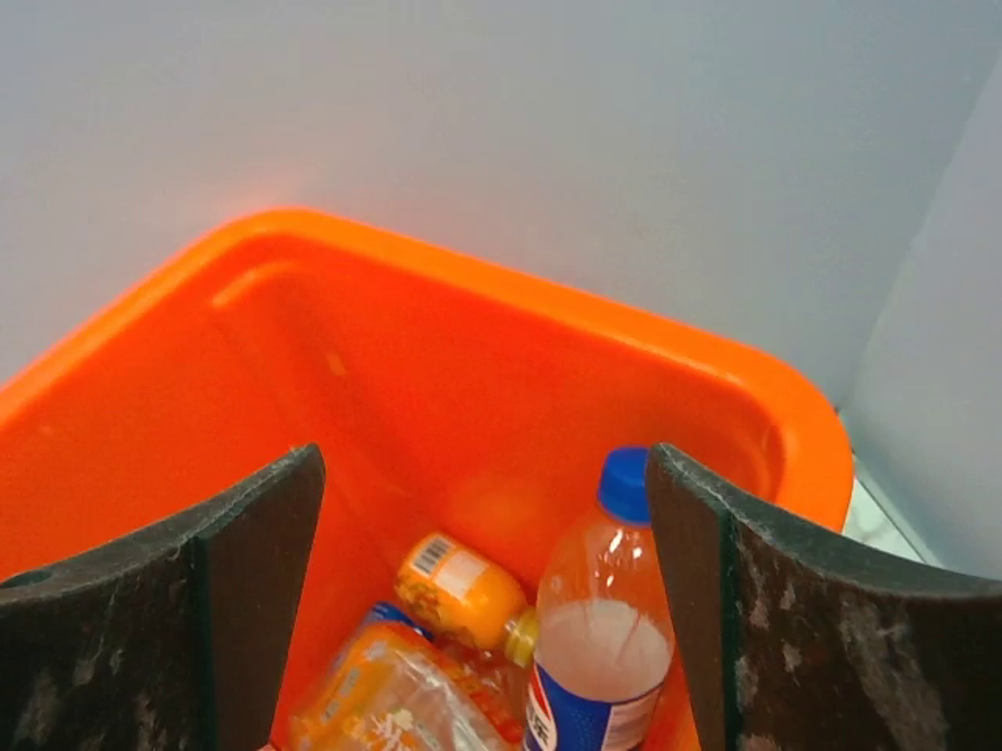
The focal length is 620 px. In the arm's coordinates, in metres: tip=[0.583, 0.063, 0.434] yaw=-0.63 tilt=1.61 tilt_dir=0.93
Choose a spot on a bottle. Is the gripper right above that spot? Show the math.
Bottle: pixel (457, 593)
Spot straight below the gripper: (545, 649)
Offset right in the image ≈ -0.072 m
Offset up in the image ≈ 0.086 m
Image right, in the arm's axes = (cos(yaw), sin(yaw)) = (cos(-0.63), sin(-0.63)) = (0.808, -0.589)
Image up, in the arm's axes = (-sin(yaw), cos(yaw)) = (0.589, 0.808)
Move = offset right · image right + offset up · image up = -0.072 · (0.808, -0.589) + 0.086 · (0.589, 0.808) = (-0.008, 0.112) m
Goal = tip + move = (0.583, 0.063) + (-0.008, 0.112) = (0.575, 0.175) m
Length of the move = √((-0.008)² + 0.112²) = 0.112 m
Lined up (within 0.02 m)? 0.112 ≥ 0.02, so no
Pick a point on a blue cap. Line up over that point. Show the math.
Blue cap: pixel (620, 488)
Spot straight below the gripper: (545, 649)
Offset right in the image ≈ 0.036 m
Offset up in the image ≈ 0.037 m
Image right, in the arm's axes = (cos(yaw), sin(yaw)) = (cos(-0.63), sin(-0.63)) = (0.808, -0.589)
Image up, in the arm's axes = (-sin(yaw), cos(yaw)) = (0.589, 0.808)
Move = offset right · image right + offset up · image up = 0.036 · (0.808, -0.589) + 0.037 · (0.589, 0.808) = (0.051, 0.009) m
Goal = tip + move = (0.583, 0.063) + (0.051, 0.009) = (0.634, 0.072) m
Length of the move = √(0.051² + 0.009²) = 0.052 m
Already lined up (within 0.02 m)? 0.052 ≥ 0.02, so no
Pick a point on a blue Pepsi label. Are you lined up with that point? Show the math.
Blue Pepsi label: pixel (565, 720)
Spot straight below the gripper: (545, 649)
Offset right in the image ≈ 0.005 m
Offset up in the image ≈ -0.021 m
Image right, in the arm's axes = (cos(yaw), sin(yaw)) = (cos(-0.63), sin(-0.63)) = (0.808, -0.589)
Image up, in the arm's axes = (-sin(yaw), cos(yaw)) = (0.589, 0.808)
Move = offset right · image right + offset up · image up = 0.005 · (0.808, -0.589) + (-0.021) · (0.589, 0.808) = (-0.008, -0.020) m
Goal = tip + move = (0.583, 0.063) + (-0.008, -0.020) = (0.575, 0.043) m
Length of the move = √((-0.008)² + (-0.020)²) = 0.022 m
Lined up (within 0.02 m)? 0.022 ≥ 0.02, so no
